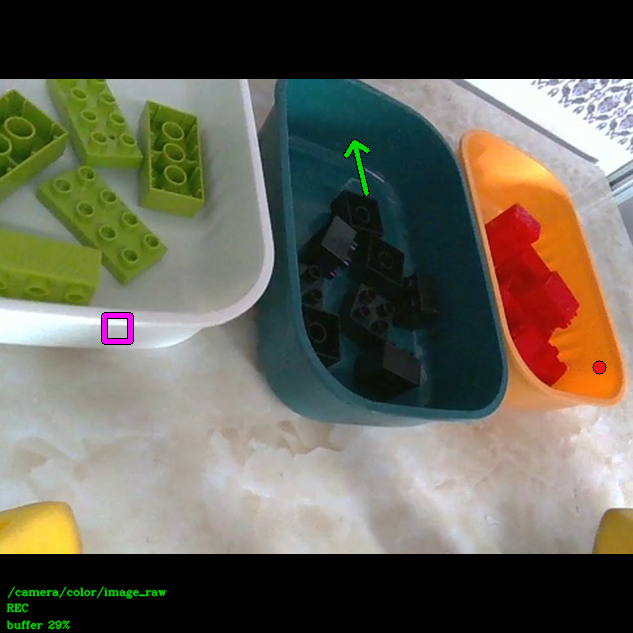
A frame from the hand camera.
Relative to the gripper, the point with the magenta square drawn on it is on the left.
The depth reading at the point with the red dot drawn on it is 18 inches.
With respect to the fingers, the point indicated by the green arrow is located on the right.
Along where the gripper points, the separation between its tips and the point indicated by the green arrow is 14 inches.
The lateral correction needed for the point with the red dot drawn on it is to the right.
